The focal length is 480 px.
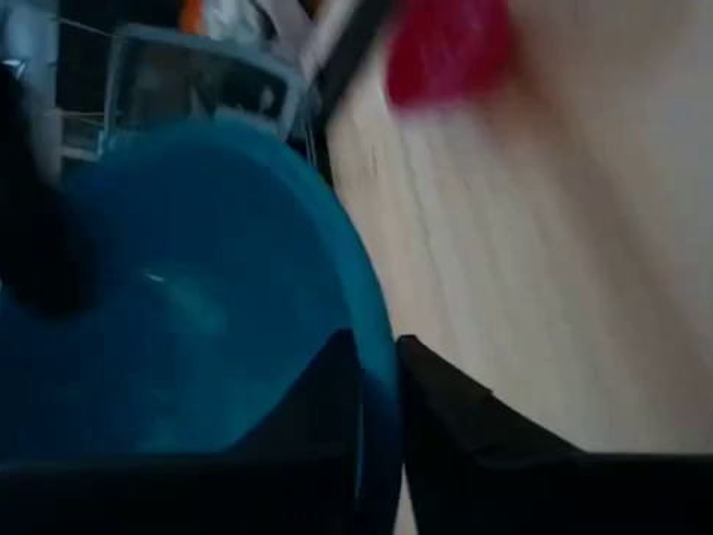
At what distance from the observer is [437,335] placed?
353mm

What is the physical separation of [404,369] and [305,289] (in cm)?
5.0

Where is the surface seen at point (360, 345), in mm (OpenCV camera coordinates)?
(1, 14, 88)

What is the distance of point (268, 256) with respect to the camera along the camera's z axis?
136mm

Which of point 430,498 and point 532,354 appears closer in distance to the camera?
point 430,498

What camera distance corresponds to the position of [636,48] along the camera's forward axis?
0.251m

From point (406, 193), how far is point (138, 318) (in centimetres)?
29.3

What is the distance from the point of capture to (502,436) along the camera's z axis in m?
0.061

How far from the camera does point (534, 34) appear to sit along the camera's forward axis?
1.034 ft

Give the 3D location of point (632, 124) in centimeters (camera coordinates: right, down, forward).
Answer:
(14.0, -7.3, 24.7)

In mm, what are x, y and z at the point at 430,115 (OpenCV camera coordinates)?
(61, -127, 405)

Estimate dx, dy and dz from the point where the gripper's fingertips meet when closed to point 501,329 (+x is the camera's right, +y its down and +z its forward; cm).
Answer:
(8.3, 1.8, 19.2)

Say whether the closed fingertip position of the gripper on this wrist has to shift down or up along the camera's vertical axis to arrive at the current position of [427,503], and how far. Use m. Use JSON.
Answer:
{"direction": "down", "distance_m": 0.019}

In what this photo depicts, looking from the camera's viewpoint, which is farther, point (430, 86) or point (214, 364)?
point (430, 86)

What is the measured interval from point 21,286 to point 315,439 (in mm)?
134

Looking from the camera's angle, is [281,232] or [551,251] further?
[551,251]

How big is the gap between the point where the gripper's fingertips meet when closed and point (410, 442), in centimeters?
2.6

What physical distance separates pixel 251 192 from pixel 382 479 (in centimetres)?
7.8

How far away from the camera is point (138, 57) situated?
154.7 centimetres

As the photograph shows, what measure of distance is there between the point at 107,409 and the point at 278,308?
7.2 centimetres

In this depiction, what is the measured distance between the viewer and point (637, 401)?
0.731 ft

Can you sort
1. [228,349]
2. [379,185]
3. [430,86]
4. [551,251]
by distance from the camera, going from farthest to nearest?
[379,185]
[430,86]
[551,251]
[228,349]

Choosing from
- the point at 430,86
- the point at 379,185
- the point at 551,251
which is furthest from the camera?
the point at 379,185

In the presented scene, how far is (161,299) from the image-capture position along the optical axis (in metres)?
0.160

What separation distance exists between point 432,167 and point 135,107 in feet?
5.412

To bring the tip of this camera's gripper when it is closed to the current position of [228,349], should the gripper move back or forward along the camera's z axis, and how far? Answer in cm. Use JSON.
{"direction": "forward", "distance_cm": 4.0}

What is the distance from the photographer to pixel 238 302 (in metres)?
0.148
